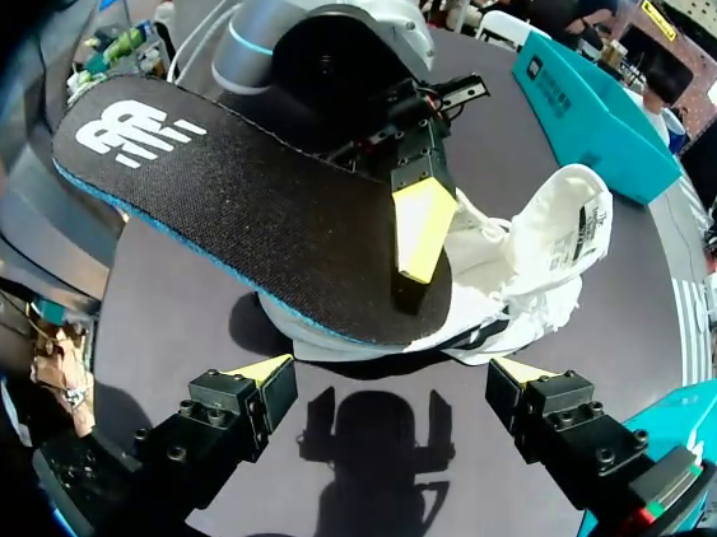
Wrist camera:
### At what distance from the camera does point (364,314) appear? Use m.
around 0.094 m

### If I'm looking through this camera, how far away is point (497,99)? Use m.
around 0.386 m

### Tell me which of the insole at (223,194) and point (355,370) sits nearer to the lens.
the insole at (223,194)

